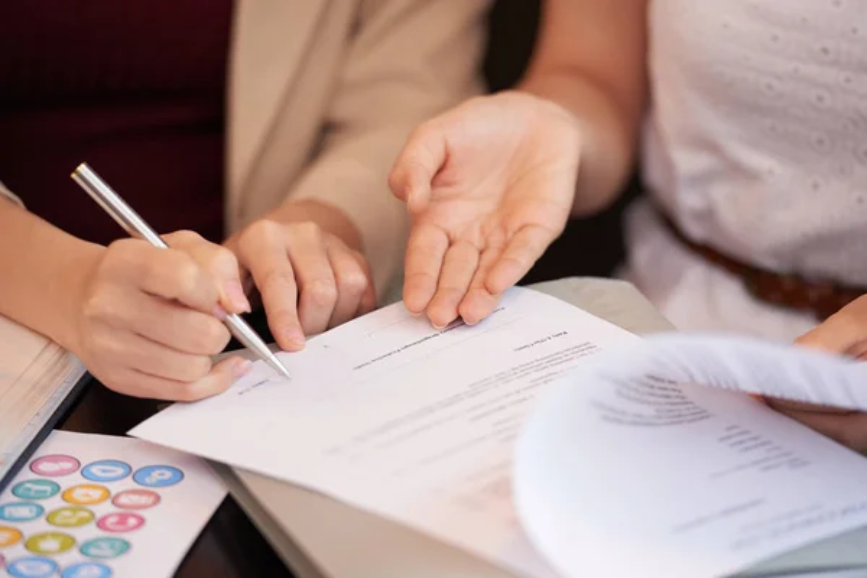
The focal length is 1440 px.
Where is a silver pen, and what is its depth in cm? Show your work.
Position in the image: (156, 242)
Edges: (75, 169), (289, 377)
Size in the image = √((289 - 75)² + (377 - 169)²) = 298 px
Real size ≈ 13.0 cm
Distance from the camera = focal length · real size / size in the image = 1440 · 13.0 / 298 = 62.8 cm
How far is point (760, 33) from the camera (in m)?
0.76
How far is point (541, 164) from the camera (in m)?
0.76
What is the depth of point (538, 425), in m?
0.53
